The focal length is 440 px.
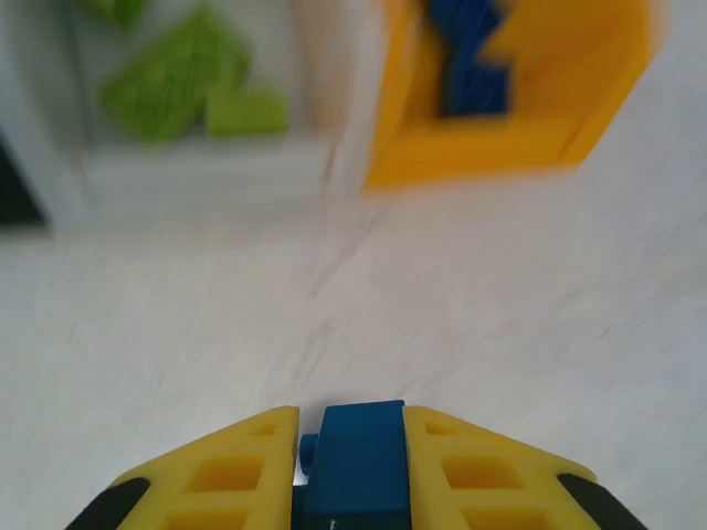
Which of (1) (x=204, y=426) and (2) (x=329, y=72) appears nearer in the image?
(2) (x=329, y=72)

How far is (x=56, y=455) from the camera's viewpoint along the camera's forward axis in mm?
186

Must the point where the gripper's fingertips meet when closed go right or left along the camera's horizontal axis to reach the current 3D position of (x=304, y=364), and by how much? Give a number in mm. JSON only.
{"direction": "left", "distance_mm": 22}

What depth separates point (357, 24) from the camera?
0.465 feet

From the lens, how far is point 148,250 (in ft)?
0.644

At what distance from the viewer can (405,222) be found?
0.230 meters

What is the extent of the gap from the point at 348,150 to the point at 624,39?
127 mm

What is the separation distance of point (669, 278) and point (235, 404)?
11.05 inches

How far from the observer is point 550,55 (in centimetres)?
21.8

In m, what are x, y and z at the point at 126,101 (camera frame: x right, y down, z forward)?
(-0.092, -0.069, 0.179)

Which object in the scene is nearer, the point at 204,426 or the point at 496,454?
the point at 496,454

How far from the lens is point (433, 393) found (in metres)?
0.235

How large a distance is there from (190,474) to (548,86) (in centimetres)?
23.7

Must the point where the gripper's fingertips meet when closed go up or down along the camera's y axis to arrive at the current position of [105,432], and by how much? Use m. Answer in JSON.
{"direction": "down", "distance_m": 0.039}

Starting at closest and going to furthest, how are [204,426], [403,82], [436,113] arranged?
[403,82], [204,426], [436,113]

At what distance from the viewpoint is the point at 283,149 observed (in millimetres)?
169

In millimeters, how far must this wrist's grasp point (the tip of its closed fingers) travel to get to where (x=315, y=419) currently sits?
132

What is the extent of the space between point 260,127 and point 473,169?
9.8cm

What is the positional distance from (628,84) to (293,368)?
0.199m

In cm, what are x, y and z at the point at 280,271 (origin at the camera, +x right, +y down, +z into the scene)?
(-3.3, 0.2, 21.2)

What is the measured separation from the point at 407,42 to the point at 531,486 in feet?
0.444

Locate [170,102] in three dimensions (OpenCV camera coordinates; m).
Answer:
(-0.075, -0.070, 0.184)

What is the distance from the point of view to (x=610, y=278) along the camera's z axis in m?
0.267

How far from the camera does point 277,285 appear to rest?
8.35 inches

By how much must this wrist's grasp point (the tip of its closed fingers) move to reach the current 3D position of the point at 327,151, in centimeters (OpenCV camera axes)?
(-0.9, -8.1, 7.9)

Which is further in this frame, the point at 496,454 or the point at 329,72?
the point at 329,72

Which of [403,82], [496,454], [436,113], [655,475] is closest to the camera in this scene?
[496,454]
